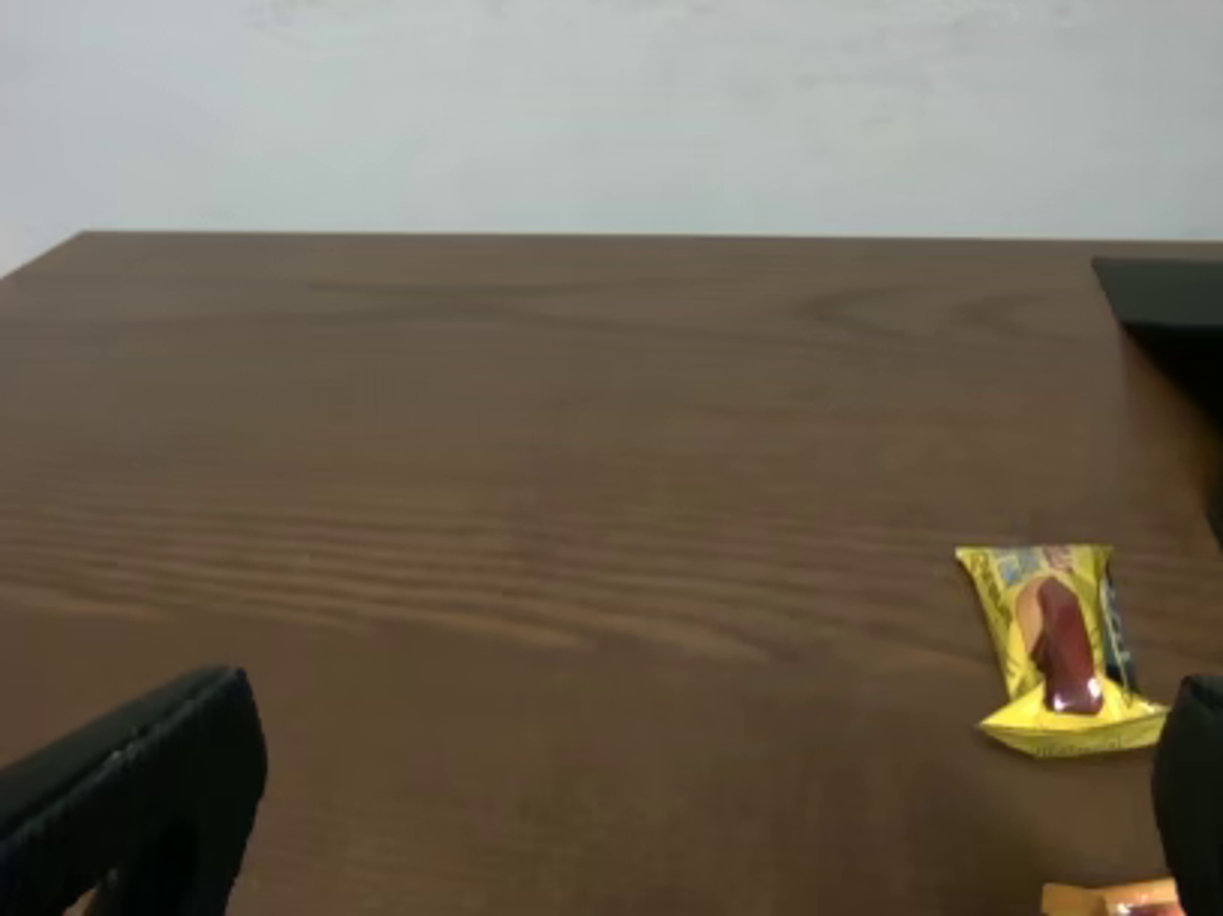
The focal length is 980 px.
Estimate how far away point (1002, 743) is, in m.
0.288
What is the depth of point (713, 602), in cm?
34.5
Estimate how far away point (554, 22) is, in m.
0.620
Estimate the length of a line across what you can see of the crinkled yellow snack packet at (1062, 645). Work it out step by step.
True size ≈ 6.5 cm
Endpoints: (1047, 549), (1080, 754)
Size in pixels = √((1080 − 1047)² + (754 − 549)²) = 208 px
